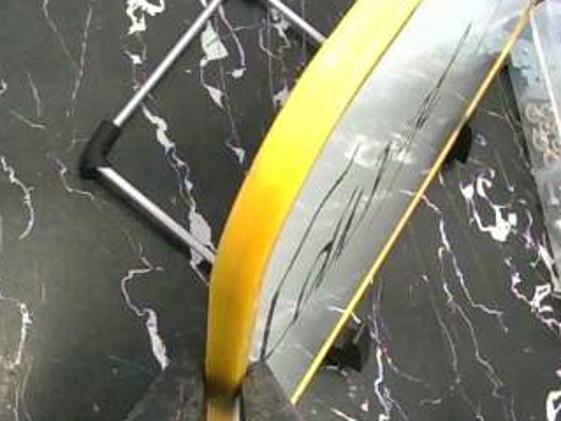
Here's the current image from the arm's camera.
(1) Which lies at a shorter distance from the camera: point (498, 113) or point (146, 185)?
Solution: point (146, 185)
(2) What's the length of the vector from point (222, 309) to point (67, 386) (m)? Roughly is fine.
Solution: 0.25 m
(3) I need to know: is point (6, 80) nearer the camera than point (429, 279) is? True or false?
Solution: true
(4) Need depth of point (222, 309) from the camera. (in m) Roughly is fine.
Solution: 0.11 m
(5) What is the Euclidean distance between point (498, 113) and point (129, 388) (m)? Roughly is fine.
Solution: 0.29 m
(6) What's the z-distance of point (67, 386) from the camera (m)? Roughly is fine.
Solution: 0.33 m
